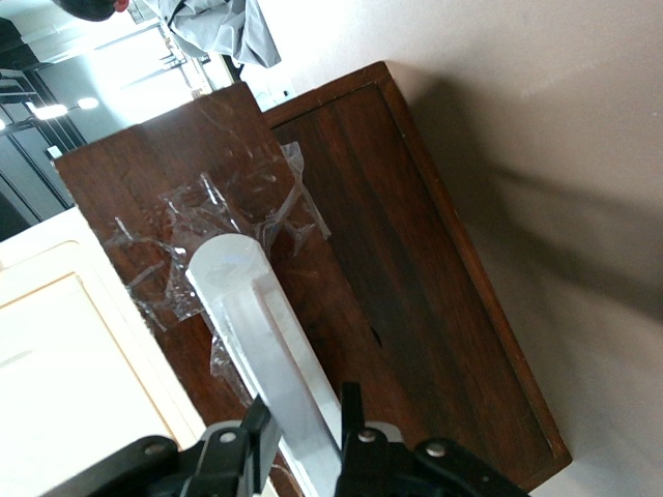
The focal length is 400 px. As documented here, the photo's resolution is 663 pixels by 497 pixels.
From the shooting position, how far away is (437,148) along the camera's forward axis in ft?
0.925

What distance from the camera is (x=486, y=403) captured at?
0.314 metres

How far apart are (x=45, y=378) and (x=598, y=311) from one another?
33.3 cm

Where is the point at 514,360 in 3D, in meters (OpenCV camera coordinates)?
(0.143, 0.085, 0.318)

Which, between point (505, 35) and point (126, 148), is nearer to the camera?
point (126, 148)

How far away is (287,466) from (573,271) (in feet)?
0.586

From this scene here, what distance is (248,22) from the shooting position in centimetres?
94.7

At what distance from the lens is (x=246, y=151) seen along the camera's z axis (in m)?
0.162

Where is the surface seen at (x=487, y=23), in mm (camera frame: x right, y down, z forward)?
(71, -107, 184)

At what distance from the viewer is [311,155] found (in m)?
0.274

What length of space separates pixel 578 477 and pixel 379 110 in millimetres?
349

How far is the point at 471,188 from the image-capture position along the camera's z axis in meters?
0.269

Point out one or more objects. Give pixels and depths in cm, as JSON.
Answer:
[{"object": "white bar handle", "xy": [263, 347], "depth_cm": 13.2}]

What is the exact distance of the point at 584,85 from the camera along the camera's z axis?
0.154m

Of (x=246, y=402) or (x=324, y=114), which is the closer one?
(x=246, y=402)

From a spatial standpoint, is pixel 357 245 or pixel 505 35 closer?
pixel 505 35

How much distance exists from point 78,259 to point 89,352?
0.200 feet

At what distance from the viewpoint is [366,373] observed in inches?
6.88
